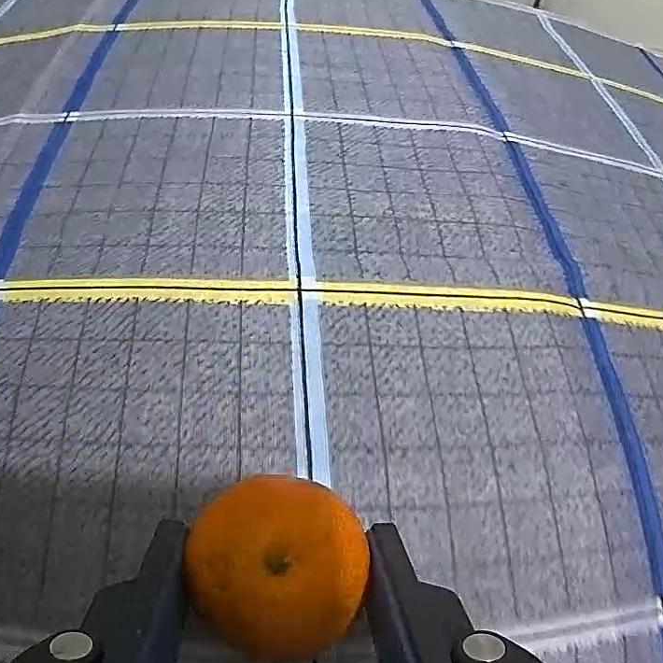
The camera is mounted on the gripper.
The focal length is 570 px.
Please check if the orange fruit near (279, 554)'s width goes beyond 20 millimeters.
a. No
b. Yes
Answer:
b
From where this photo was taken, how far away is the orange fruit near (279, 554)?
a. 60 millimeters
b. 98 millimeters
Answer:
b
